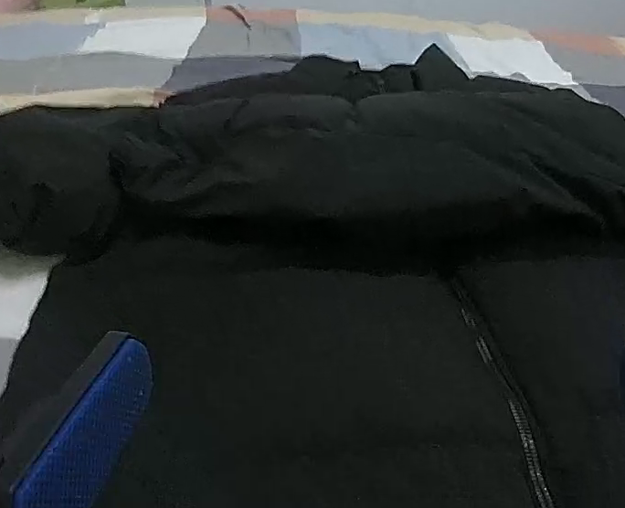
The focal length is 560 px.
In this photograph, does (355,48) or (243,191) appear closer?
(243,191)

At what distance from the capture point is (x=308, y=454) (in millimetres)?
264

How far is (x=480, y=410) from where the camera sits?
0.919 feet

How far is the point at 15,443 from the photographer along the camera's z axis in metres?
0.080

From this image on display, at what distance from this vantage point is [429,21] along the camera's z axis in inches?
37.23

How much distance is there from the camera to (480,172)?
393 millimetres

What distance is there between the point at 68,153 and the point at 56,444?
0.396 meters

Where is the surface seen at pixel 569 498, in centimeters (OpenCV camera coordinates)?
(11.7, 12.1, 23.2)

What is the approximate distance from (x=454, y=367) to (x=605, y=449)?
9.8 centimetres

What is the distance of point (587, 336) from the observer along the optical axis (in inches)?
12.61

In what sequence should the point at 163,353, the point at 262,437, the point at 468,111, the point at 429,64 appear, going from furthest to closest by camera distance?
the point at 429,64 > the point at 468,111 > the point at 163,353 > the point at 262,437

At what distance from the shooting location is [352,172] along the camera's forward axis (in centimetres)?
39.3

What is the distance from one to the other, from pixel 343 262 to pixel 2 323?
0.261 m

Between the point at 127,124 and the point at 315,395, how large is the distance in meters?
0.331

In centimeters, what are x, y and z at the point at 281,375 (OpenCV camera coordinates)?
(-1.8, 6.7, 30.8)

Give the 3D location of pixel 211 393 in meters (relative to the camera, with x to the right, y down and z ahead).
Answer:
(-0.056, 0.077, 0.300)

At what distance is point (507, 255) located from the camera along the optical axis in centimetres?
40.5

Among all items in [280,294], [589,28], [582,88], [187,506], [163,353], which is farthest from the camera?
[589,28]

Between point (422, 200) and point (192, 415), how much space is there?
0.210m

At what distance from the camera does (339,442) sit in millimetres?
269

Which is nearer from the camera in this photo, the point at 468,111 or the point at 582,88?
the point at 468,111

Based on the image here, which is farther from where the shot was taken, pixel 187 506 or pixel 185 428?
pixel 185 428

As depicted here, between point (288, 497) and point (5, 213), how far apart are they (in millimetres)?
296
